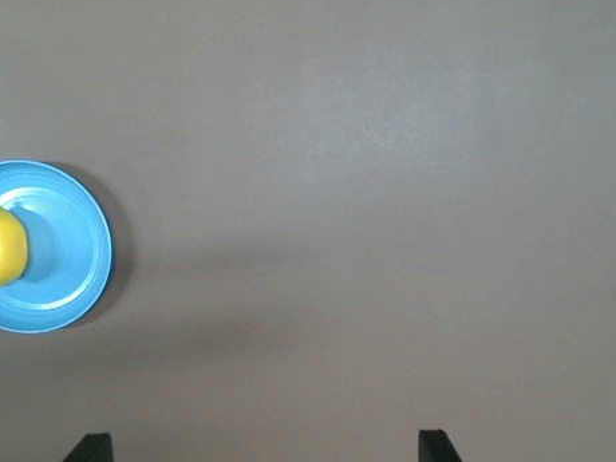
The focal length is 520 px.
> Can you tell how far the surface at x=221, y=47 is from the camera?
Depth: 585 mm.
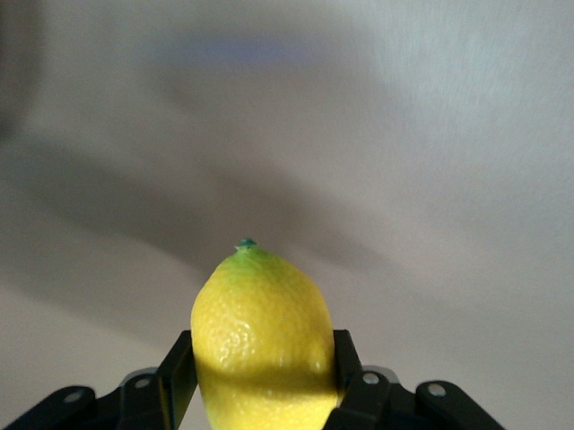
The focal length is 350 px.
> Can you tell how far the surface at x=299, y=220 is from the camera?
Depth: 205 mm.
